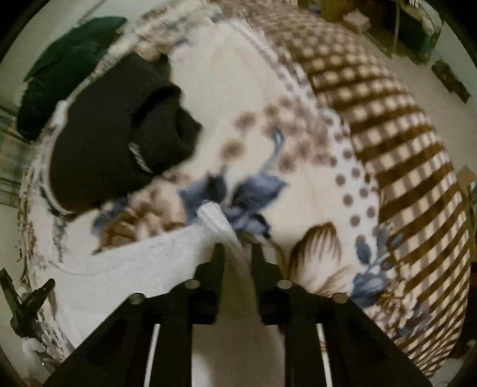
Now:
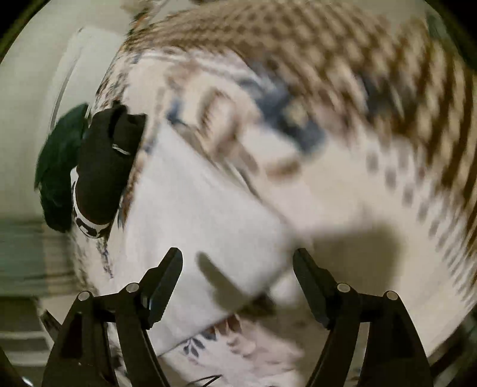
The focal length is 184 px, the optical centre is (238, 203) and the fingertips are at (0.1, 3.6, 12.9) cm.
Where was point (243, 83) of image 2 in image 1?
[360, 243]
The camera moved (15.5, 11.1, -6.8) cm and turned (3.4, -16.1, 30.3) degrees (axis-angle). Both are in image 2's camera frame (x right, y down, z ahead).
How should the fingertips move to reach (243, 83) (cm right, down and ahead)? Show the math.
In image 1: (360, 243)
Lens distortion: too large to triangulate
Depth ≈ 17.2 cm
Right of the camera ≈ 0.6 cm
Down from the camera ≈ -13.2 cm
Offset = (right, down, depth) - fingertips = (0.6, -13.2, 17.2) - (0.1, 3.6, 12.9) = (0.5, -16.8, 4.3) cm
If I closed now, would that point be between the fingertips? no
